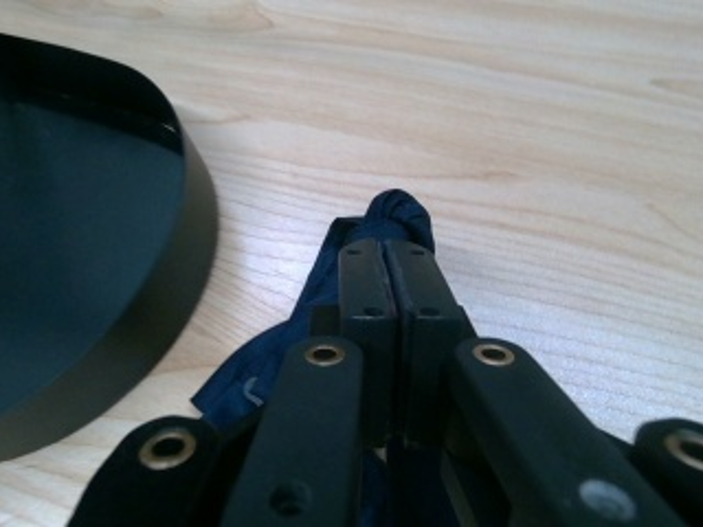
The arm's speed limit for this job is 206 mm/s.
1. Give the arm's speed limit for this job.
The arm's speed limit for this job is 206 mm/s.
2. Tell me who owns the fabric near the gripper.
I can't tell from the photo who owns the fabric.
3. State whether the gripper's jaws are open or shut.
The gripper's jaws are shut, or very nearly so.
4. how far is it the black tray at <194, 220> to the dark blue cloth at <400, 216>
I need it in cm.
7 centimetres
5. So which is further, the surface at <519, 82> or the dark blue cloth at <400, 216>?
the surface at <519, 82>
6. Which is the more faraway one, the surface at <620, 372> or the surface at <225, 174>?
the surface at <225, 174>
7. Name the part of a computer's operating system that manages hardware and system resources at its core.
The kernel
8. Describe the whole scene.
A black gripper with brass-coloured rings at its joints is over a piece of dark blue fabric on a pale wood-grain surface. Part of a dark tray-like container with a raised rim is visible on the left.
